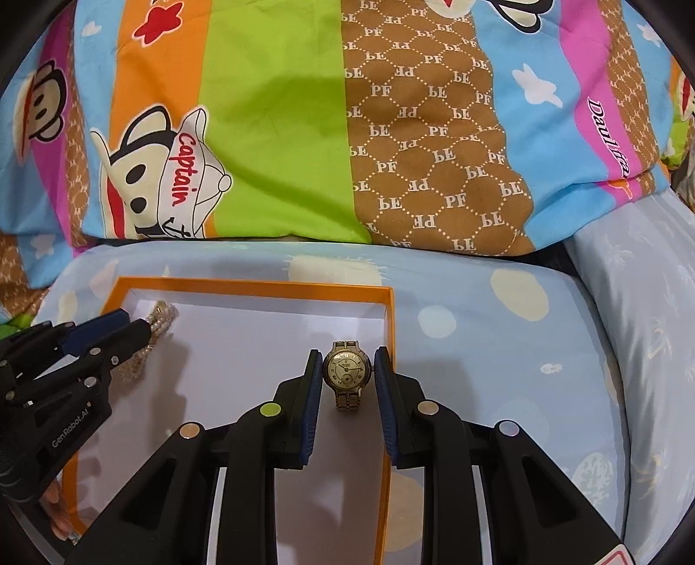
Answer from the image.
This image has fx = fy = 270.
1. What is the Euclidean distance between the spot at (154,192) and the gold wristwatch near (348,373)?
27.1cm.
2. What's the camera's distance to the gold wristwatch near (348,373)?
12.2cm.
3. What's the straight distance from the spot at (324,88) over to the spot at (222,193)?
14.2cm.
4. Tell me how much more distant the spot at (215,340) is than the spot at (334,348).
3.2cm.
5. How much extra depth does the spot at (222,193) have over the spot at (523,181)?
7.1cm.
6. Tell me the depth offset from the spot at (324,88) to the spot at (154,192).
3.3cm.
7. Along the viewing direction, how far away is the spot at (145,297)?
17.0cm.
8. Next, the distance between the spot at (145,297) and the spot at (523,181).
31.2cm.
